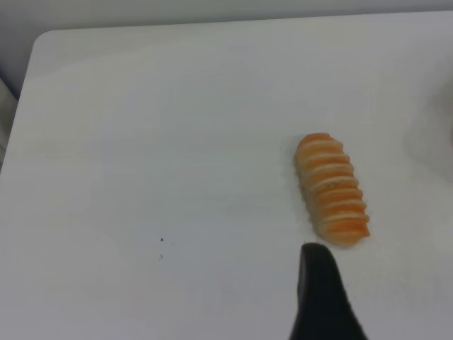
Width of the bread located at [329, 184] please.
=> About 6.4 centimeters.
